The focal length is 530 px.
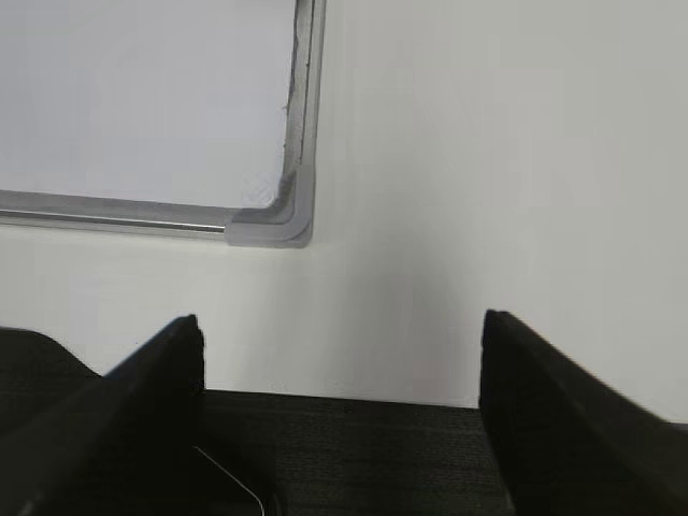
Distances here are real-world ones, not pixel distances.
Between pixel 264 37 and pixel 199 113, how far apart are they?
0.065m

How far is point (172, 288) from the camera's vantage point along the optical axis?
0.296 m

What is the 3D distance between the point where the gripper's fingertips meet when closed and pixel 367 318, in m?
0.176

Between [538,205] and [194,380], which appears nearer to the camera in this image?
[194,380]

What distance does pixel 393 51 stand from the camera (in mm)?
347

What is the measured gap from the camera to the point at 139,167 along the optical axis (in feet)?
1.013

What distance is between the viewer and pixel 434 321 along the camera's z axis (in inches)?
11.67

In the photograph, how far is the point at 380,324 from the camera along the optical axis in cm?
29.5

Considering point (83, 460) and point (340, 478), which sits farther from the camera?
point (340, 478)

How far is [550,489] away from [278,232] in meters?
0.219

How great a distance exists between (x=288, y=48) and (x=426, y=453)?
0.912 ft

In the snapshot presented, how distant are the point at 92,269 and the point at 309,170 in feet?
0.436

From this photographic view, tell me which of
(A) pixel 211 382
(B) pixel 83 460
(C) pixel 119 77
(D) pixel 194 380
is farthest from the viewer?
(C) pixel 119 77

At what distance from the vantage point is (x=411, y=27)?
35.3 centimetres

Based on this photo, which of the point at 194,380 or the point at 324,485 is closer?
the point at 194,380

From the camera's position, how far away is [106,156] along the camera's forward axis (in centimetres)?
31.0

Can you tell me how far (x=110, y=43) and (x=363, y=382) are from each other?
259mm

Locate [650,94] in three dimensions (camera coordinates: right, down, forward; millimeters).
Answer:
(198, -94, 346)

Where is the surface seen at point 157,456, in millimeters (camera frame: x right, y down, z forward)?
(-33, 37, 92)

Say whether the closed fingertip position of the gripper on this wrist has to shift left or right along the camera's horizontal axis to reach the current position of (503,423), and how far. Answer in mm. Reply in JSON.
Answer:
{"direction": "right", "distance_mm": 33}

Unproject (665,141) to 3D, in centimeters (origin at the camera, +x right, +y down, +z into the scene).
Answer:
(20.1, -6.1, 33.6)

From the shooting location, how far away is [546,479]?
9.0cm

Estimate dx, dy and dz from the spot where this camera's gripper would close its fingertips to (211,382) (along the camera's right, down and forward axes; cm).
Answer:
(-7.1, 5.1, 16.2)

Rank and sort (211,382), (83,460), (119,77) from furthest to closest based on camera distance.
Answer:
(119,77) > (211,382) > (83,460)

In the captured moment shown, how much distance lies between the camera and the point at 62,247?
11.79 inches

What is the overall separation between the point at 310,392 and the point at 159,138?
172 mm

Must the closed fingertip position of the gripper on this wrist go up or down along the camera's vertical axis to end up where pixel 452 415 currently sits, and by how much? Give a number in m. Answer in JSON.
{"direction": "down", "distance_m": 0.076}
